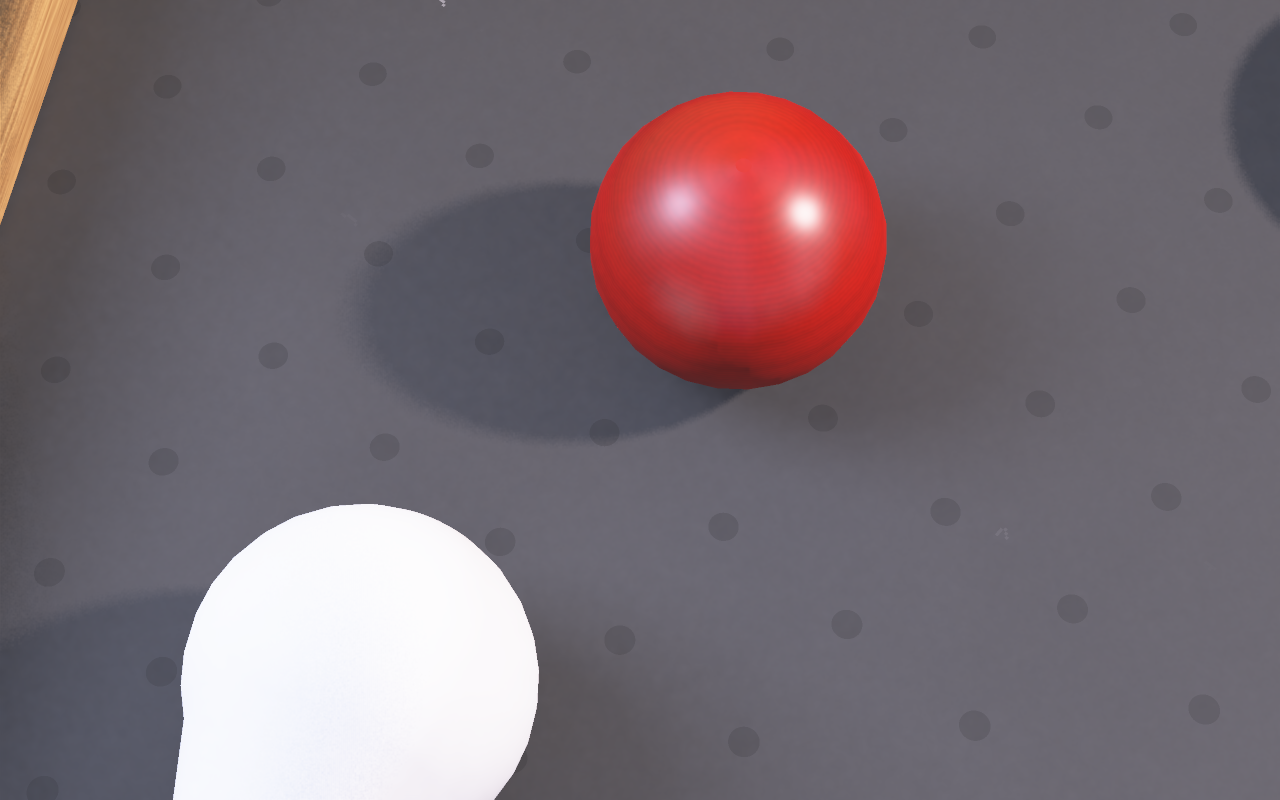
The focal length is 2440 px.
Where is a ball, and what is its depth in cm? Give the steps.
Position in the image: (738, 240)
Endpoints: (590, 240), (886, 240)
Apparent span = 886 - 590 = 296 px
True span ≈ 4.2 cm
Depth = focal length * true span / apparent span = 2440 * 4.2 / 296 = 34.6 cm
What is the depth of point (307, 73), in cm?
39.0
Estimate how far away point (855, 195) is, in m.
0.340
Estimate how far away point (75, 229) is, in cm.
37.8
